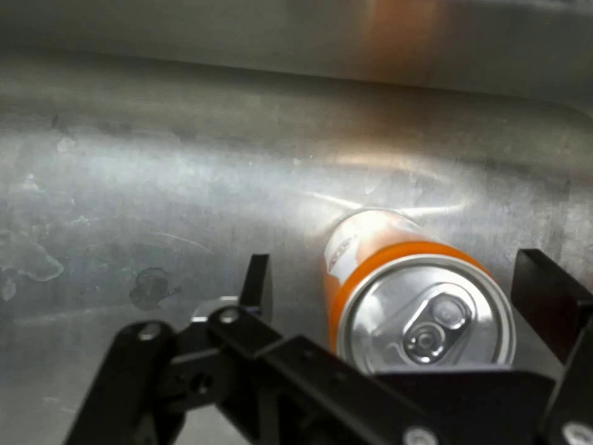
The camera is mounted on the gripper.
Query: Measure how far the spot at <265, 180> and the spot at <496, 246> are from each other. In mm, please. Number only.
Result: 124
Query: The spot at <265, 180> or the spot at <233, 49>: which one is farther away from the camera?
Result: spot at <265, 180>
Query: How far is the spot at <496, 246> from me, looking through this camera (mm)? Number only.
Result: 231
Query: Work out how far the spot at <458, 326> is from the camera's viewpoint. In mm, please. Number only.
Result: 146
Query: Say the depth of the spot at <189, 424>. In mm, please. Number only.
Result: 243
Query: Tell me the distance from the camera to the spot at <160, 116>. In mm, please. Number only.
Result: 222
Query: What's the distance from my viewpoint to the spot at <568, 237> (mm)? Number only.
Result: 229
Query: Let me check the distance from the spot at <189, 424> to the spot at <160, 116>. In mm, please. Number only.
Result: 161
